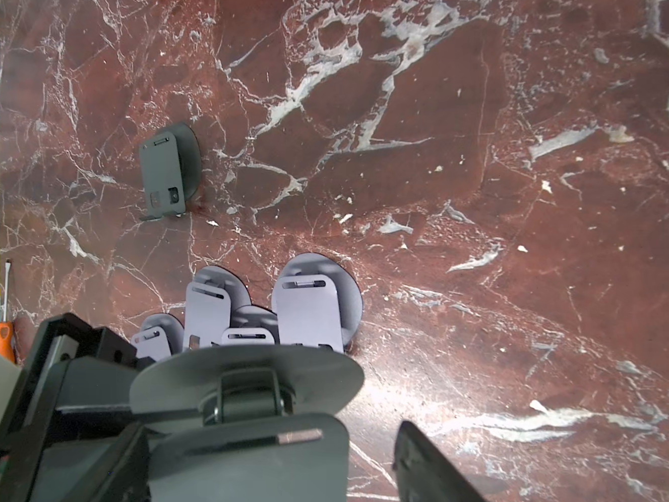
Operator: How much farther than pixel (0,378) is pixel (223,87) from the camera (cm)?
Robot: about 21.7cm
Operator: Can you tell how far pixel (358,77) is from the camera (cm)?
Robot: about 28.6cm
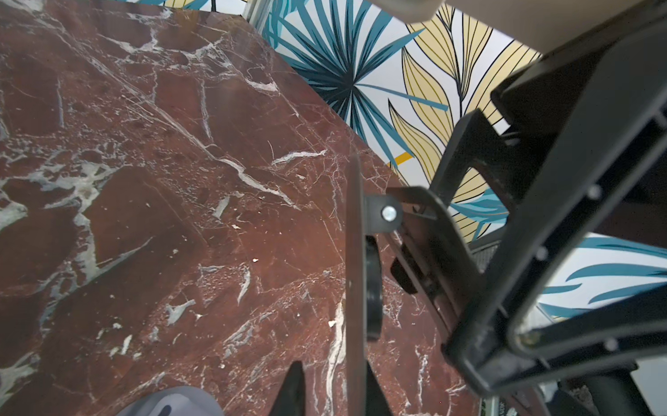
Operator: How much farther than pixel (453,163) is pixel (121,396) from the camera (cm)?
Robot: about 6.4cm
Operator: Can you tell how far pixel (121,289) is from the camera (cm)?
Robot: about 23.0cm
